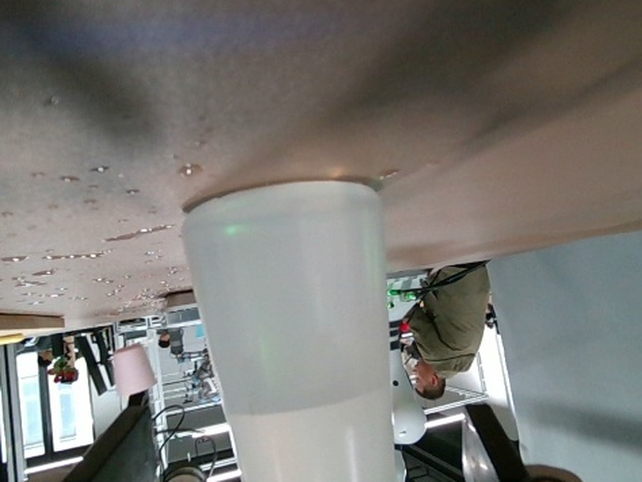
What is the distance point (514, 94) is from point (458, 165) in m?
0.064

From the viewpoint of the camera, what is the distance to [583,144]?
0.546 feet

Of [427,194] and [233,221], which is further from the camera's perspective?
[427,194]

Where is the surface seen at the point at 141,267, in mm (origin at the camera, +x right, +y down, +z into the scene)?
(-111, 16, 331)

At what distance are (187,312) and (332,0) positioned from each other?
0.591 metres

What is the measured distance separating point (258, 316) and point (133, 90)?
0.091 metres

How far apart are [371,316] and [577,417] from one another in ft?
6.277

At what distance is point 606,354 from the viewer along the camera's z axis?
5.288ft

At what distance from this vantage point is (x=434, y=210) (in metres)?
0.271

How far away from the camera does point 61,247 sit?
21.7 cm

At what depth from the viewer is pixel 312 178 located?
159 millimetres

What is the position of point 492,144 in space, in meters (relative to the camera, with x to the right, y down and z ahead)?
(0.050, -0.028, 0.149)

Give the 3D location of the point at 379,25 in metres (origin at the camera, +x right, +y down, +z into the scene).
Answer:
(0.008, -0.030, 0.072)

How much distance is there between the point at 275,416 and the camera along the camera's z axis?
15.8 centimetres

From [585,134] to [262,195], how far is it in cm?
10.0

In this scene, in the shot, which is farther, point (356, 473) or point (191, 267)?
point (191, 267)

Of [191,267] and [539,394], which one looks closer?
[191,267]

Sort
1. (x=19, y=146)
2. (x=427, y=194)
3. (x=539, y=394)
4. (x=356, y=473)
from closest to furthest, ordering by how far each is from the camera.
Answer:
(x=19, y=146) → (x=356, y=473) → (x=427, y=194) → (x=539, y=394)

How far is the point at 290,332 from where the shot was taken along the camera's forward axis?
0.158m

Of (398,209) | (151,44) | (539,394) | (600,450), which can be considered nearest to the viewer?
(151,44)

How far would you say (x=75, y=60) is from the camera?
0.071 meters

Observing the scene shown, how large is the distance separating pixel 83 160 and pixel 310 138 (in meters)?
0.049

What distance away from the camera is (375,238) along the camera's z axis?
0.177 m
